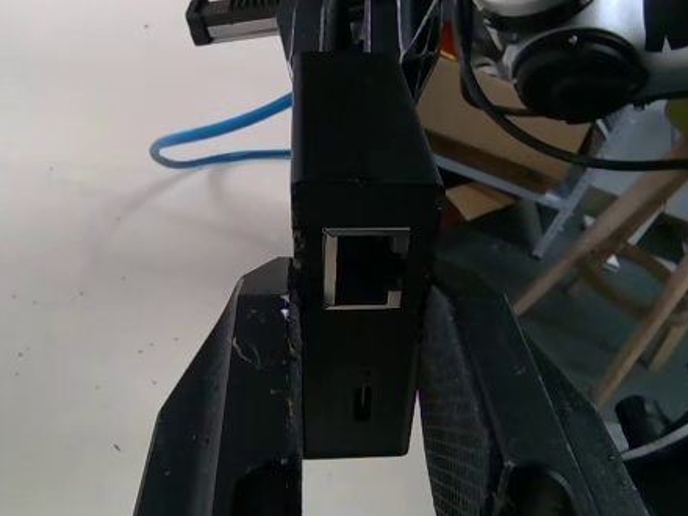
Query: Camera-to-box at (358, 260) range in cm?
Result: 8.5 cm
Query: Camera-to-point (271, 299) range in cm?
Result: 7.9 cm
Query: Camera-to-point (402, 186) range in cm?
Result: 8.0 cm
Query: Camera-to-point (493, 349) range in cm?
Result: 7.2 cm
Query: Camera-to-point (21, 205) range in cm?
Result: 27.4 cm
